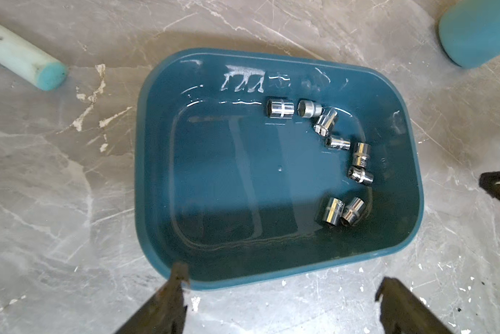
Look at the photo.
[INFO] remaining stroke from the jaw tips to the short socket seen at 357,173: 173 mm.
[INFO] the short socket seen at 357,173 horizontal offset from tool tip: Right: 87 mm.
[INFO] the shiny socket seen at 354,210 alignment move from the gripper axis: Right: 80 mm, down: 79 mm.
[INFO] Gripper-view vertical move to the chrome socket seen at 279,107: Up.
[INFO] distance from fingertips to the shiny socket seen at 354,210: 182 mm.
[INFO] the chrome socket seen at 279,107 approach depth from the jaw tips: 181 mm.
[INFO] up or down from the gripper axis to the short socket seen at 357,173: Down.
